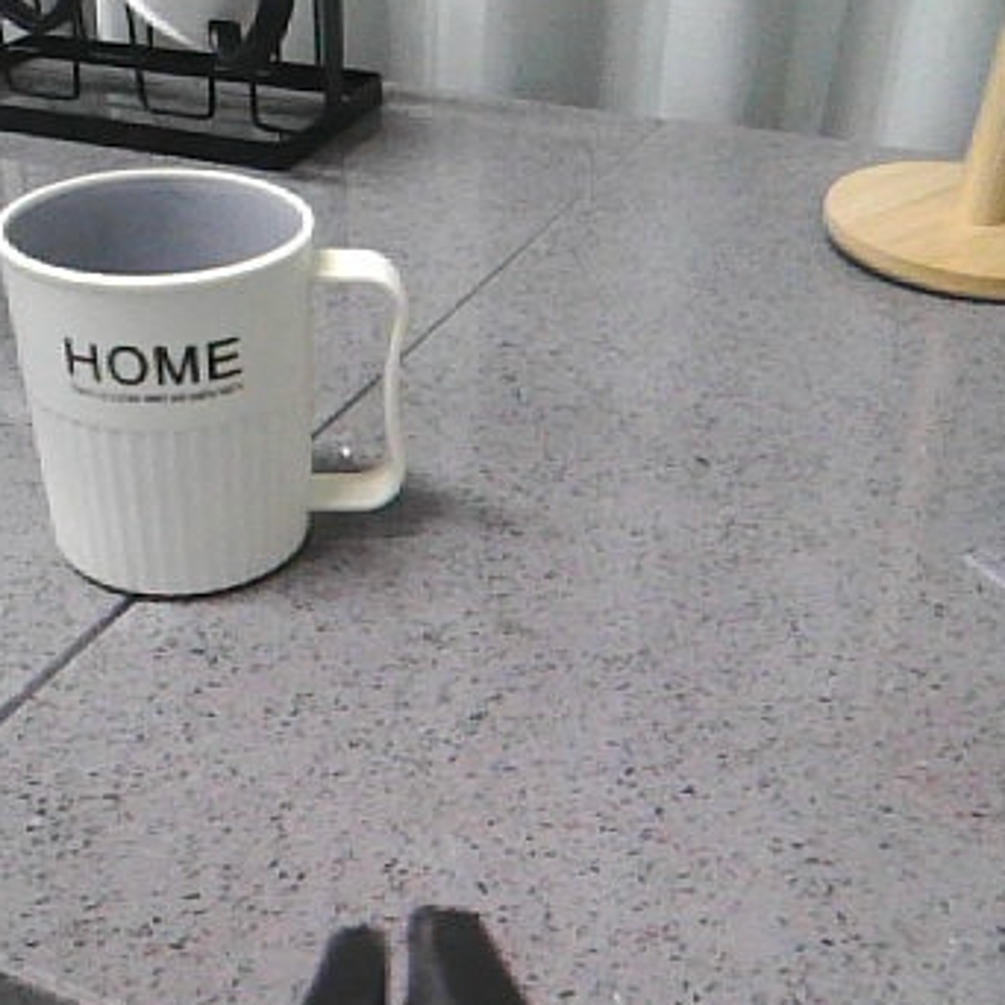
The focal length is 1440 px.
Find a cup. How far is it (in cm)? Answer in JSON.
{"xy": [157, 286], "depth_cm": 34.8}
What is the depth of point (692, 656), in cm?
38.8
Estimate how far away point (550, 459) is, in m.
0.47
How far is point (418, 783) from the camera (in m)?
0.35
